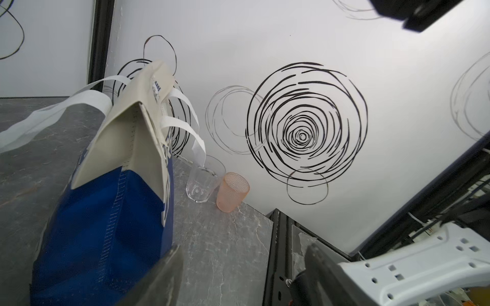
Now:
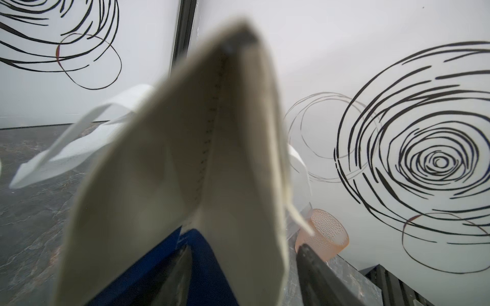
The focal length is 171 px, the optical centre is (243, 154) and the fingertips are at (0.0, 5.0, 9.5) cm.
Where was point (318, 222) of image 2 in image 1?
[229, 180]
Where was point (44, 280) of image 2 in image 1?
out of view
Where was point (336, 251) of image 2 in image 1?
[241, 197]
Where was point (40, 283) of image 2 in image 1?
out of view
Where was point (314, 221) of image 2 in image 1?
[227, 180]
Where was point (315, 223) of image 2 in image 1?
[227, 181]
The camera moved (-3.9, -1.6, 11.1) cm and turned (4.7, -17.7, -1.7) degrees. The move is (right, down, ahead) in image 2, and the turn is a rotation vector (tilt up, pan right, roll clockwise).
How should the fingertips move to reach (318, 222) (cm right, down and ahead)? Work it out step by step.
Same point in image 1: (229, 180)
Lens distortion: small
Corrected for the turn = (229, 180) rotated by (-4.7, 17.7, 1.7) degrees = (282, 196)
Disparity in x = 282 - 318 = -36 px
Pixels from centre = 282 - 243 = 39 px
Depth = (focal length * move right - pixels from centre * move ahead) / disparity = (171 * (-3.9) - 39 * 11.1) / (-36) = (-666.9 - 432.9) / (-36) = -1099.8 / (-36) = 30.5 cm
Right of the camera ≈ 13.4 cm
Down from the camera ≈ 11.4 cm
Offset = (right, down, depth) - fingertips = (13.4, 11.4, 30.5) - (0.0, 5.0, 9.5) = (13.4, 6.4, 21.0) cm
Between the fingers? no
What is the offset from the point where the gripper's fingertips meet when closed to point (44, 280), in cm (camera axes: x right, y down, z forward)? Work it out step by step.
Same point in image 1: out of view, so can't triangulate
Depth ≈ 18.6 cm
Right of the camera ≈ -21.7 cm
Down from the camera ≈ 12.8 cm
Offset = (right, down, depth) - fingertips = (-21.7, 12.8, 18.6) - (0.0, 5.0, 9.5) = (-21.7, 7.8, 9.1) cm
Between the fingers? no
